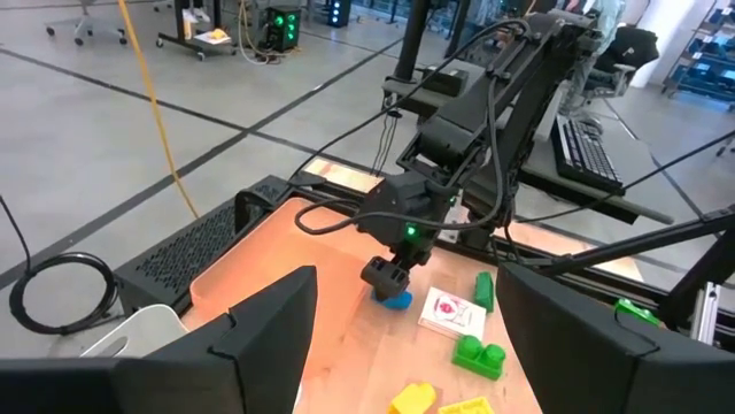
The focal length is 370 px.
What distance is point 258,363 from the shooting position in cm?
6.7

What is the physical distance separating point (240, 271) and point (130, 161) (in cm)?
208.7

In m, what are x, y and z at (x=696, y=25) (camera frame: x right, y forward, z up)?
(3.800, 4.299, 2.154)

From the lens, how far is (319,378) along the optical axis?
1.475 feet

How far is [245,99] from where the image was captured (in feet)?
10.555

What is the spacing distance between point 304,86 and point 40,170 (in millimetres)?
2319

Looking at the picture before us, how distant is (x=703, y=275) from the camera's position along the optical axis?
0.594 m

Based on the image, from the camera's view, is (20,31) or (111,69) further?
(20,31)

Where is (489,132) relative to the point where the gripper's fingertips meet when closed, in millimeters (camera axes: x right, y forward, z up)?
(123, 306, 106)

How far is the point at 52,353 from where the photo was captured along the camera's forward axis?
1197 millimetres

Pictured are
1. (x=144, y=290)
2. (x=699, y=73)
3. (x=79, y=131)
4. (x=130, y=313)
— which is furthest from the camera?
(x=699, y=73)

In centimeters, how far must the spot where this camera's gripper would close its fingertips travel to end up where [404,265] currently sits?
38.9

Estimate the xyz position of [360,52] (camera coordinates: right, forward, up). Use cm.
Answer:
(-14.4, 510.8, 218.1)

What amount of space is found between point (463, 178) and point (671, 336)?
0.367 metres

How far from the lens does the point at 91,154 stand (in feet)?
7.113

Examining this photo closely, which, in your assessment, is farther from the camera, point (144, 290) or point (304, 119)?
point (304, 119)

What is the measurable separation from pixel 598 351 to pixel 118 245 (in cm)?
197.1

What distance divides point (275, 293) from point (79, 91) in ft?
11.743

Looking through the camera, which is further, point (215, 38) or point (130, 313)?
point (215, 38)

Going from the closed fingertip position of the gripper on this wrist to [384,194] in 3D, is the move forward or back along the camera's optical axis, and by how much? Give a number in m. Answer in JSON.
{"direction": "forward", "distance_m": 0.293}

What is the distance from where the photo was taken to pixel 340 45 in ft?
17.213

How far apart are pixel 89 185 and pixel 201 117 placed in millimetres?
1049

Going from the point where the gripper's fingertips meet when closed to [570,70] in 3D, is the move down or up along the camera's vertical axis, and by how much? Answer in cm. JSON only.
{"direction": "up", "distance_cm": 20.7}

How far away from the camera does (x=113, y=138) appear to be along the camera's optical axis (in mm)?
2350

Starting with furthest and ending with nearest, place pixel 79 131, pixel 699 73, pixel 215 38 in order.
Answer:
pixel 699 73 > pixel 215 38 > pixel 79 131

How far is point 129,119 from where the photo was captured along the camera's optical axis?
8.497ft

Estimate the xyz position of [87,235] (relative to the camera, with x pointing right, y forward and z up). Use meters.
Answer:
(-1.279, 1.666, -0.110)
